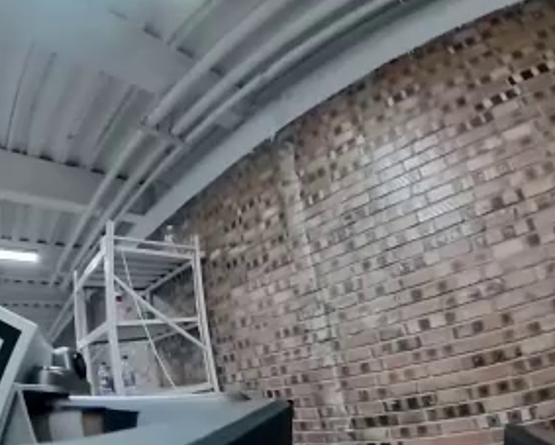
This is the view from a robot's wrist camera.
<question>depth of the point at (371, 240)
Round it.</question>
<answer>1.2 m</answer>
<question>Please tell me the depth of the point at (138, 210) as seen from the camera. Round it.</question>
<answer>3.1 m</answer>
<question>I want to know how far the point at (554, 202) is from the camera. Round it.</question>
<answer>0.7 m</answer>
<question>Between the point at (328, 369) and the point at (516, 167), what's closest to the camera?</question>
<answer>the point at (516, 167)</answer>
